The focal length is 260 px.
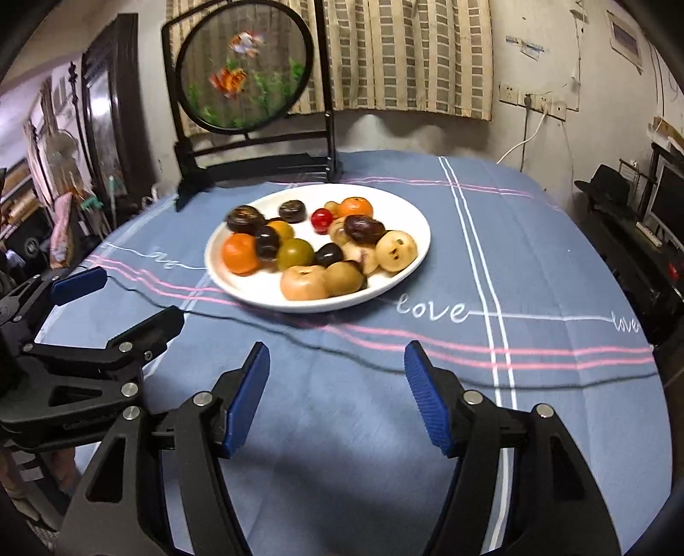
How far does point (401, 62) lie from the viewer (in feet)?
2.219

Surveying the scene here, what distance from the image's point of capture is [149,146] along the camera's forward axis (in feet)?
3.818

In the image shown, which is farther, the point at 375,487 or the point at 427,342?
the point at 427,342

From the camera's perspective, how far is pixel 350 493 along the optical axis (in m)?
0.117

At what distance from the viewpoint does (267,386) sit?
181mm

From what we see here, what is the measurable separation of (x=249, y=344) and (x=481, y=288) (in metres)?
0.221

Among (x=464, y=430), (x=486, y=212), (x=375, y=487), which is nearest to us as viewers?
(x=464, y=430)

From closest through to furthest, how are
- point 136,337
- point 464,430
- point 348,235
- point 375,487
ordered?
point 464,430, point 136,337, point 375,487, point 348,235

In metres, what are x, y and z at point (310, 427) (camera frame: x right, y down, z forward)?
(-0.019, 0.098, 0.154)

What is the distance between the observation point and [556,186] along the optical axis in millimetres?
830

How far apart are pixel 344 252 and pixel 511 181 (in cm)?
41.1

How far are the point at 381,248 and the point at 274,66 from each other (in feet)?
1.319

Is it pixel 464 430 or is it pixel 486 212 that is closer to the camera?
pixel 464 430

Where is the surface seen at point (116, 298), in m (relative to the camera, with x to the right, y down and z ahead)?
(-0.306, 0.027, 0.265)

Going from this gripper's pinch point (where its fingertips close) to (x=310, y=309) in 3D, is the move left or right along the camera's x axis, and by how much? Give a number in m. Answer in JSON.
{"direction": "left", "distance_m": 0.024}

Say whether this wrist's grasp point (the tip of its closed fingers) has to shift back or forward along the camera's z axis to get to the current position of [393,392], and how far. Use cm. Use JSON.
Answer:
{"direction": "forward", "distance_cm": 3.9}

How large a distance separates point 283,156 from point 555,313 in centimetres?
50.2

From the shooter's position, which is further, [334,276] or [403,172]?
[403,172]

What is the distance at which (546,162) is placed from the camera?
0.788m

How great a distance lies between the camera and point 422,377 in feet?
0.309

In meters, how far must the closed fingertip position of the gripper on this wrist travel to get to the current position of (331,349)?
0.076

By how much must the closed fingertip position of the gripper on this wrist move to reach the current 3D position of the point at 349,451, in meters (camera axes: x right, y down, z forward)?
(0.005, 0.071, 0.010)

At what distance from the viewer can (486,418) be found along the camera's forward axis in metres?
0.062

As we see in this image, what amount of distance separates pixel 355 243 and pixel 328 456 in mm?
186

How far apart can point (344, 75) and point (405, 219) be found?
2.676 feet

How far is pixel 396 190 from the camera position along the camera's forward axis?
0.408 metres

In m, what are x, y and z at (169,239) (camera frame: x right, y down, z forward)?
(-0.285, -0.067, 0.370)
